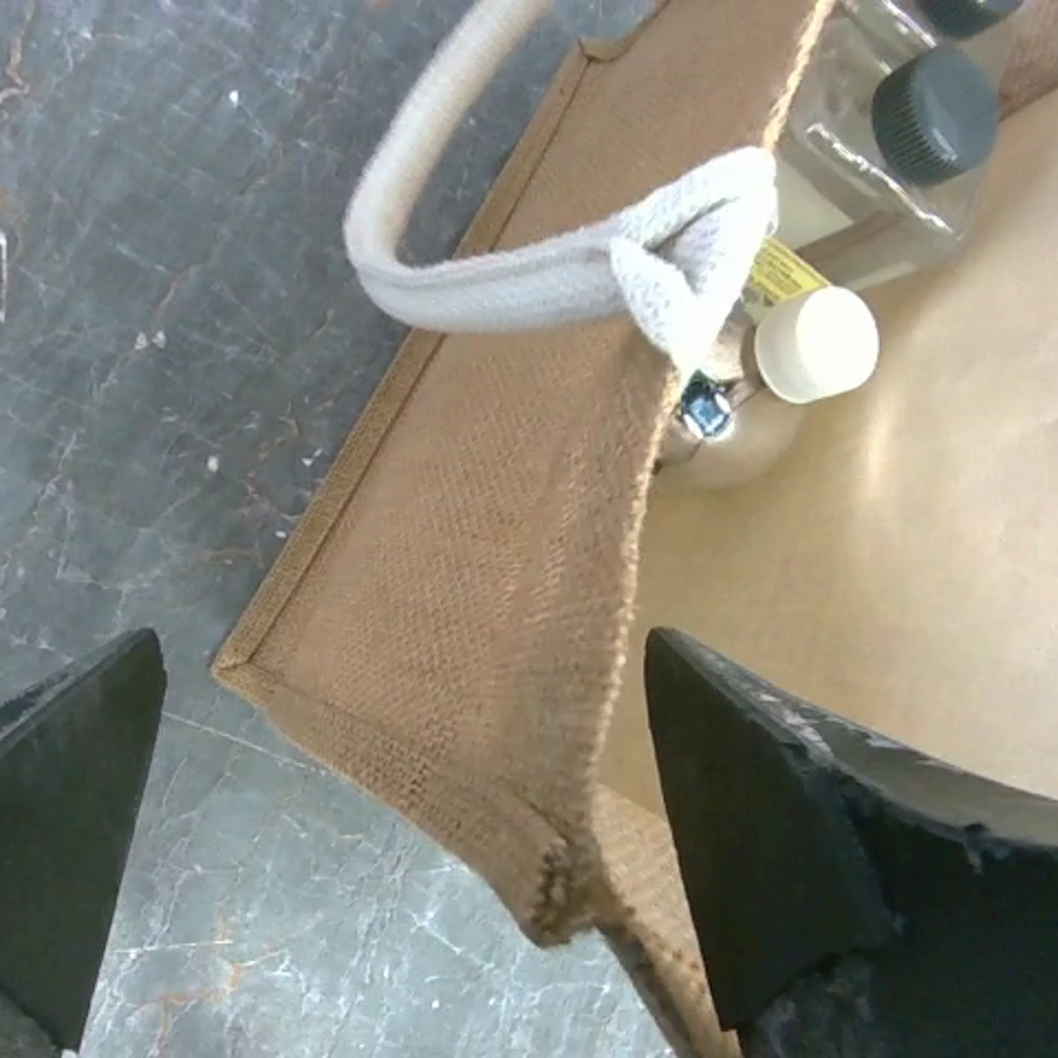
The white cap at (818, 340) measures 3.4 cm across.
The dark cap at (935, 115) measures 3.6 cm across.
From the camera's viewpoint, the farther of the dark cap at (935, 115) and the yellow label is the yellow label.
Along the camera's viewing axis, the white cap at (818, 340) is 23.5 cm out.
